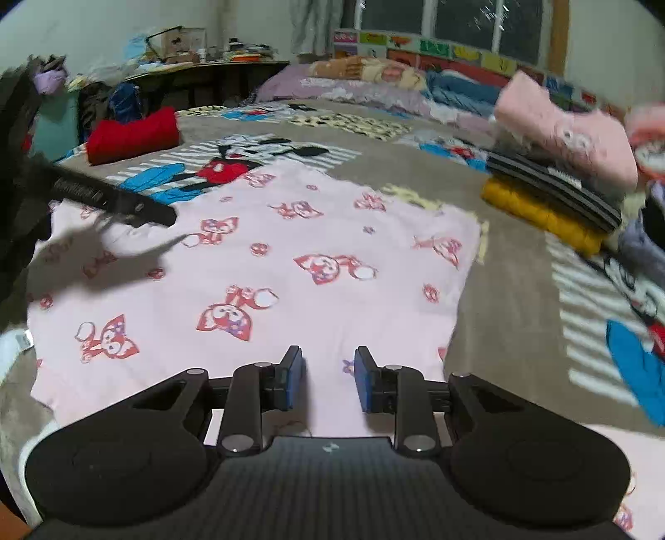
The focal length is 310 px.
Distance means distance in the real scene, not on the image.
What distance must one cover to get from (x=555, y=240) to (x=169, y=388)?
411mm

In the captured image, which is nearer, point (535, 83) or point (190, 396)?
point (190, 396)

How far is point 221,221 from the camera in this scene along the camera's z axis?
260mm

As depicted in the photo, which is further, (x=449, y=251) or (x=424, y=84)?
(x=424, y=84)

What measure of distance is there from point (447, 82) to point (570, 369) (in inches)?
47.08

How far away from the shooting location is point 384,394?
0.301 ft

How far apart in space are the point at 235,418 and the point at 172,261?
186mm

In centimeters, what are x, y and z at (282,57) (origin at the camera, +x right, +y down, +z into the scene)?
(-29.7, -142.1, 158.9)

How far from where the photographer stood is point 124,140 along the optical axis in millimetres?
429

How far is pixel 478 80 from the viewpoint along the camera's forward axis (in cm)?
117.4

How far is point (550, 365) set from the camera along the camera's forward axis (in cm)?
16.3

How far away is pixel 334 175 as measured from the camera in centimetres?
38.1

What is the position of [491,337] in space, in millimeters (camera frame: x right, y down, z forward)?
(108, 38, 182)

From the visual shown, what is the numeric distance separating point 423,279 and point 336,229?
0.09 m

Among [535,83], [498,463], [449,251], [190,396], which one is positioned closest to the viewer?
[498,463]

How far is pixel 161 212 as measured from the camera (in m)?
0.20

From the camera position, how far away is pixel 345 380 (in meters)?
0.15

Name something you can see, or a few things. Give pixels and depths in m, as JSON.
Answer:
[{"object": "pink garment", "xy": [291, 258], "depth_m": 0.228}]
